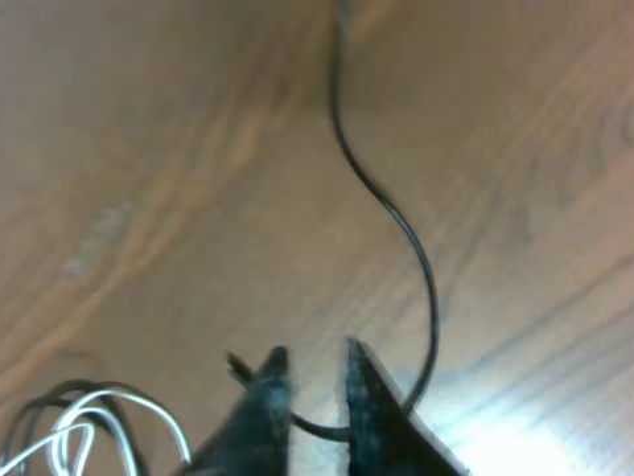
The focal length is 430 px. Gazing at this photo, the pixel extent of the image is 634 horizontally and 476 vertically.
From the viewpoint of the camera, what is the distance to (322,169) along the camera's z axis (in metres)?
0.31

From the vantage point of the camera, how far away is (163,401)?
1.057ft

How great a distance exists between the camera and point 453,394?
0.948 feet

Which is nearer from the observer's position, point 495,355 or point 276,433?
point 276,433

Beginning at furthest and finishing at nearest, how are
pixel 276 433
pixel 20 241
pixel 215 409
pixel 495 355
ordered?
pixel 20 241 → pixel 215 409 → pixel 495 355 → pixel 276 433

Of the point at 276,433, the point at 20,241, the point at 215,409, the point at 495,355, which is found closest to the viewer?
the point at 276,433

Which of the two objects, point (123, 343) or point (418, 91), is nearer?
point (418, 91)

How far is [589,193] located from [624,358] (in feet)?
0.35

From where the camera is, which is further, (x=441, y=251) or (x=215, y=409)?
(x=215, y=409)

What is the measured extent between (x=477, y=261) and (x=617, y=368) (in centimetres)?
10.8

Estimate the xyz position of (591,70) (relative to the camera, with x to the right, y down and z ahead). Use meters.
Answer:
(0.178, -0.109, 0.279)

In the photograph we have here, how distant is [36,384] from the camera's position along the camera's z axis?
34.0 centimetres

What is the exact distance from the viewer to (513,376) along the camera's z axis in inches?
11.15

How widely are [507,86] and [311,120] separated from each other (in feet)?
0.44

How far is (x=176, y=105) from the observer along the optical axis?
324 millimetres

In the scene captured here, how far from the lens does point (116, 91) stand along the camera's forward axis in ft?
1.09

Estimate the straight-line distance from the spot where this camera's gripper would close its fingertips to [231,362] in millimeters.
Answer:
234

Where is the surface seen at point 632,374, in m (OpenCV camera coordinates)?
(0.199, 0.086, 0.273)

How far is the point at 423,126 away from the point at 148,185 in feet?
0.68

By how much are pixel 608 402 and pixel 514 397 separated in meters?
0.06

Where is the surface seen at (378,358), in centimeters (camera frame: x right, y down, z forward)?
(4.2, 8.3, 29.7)

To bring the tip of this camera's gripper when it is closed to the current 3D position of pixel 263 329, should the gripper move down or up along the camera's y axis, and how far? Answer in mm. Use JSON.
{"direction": "down", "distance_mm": 32}

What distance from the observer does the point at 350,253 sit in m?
0.30

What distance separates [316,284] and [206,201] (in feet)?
0.34

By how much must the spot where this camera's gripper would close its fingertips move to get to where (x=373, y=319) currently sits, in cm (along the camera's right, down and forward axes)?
(4.1, 2.2, 20.4)

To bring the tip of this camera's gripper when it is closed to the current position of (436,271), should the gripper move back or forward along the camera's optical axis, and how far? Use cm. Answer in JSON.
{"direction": "forward", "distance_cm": 19.8}

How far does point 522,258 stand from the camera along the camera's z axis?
0.28 m
